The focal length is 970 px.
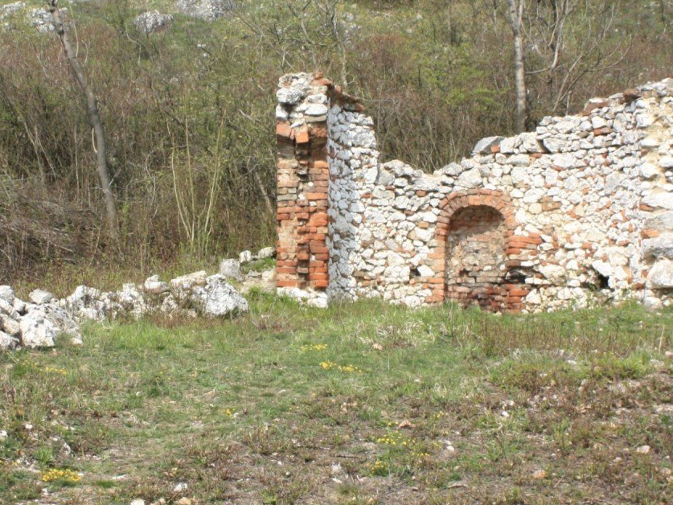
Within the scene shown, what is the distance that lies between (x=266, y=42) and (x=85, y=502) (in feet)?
45.3

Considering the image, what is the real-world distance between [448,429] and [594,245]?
6993 millimetres

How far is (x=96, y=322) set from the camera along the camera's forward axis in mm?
10725

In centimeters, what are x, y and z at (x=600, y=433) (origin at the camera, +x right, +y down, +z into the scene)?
(179, 123, 722)

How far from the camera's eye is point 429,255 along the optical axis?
13.9 meters

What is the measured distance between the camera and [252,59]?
58.9ft

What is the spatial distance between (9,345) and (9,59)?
10141 millimetres

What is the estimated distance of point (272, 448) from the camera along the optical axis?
6.78 m

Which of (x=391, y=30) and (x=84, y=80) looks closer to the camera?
(x=84, y=80)

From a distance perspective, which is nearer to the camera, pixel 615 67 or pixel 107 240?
pixel 107 240

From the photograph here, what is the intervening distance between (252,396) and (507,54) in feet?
40.6

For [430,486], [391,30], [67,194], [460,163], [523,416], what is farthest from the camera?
[391,30]

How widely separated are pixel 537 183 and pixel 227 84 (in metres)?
6.21

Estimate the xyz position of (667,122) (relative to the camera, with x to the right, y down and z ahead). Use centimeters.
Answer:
(420, -170, 1298)

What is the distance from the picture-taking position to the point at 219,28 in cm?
2046

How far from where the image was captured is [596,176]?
13.7 m

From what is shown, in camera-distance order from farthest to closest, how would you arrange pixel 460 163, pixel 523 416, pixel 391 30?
1. pixel 391 30
2. pixel 460 163
3. pixel 523 416

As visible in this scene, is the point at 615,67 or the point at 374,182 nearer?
the point at 374,182

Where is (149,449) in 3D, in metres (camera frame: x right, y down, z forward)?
(-1.30, 1.35, 6.76)

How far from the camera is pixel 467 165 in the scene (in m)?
13.8

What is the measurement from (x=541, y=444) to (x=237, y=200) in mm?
10372

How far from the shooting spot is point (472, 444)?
7.11 metres

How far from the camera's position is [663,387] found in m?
8.22
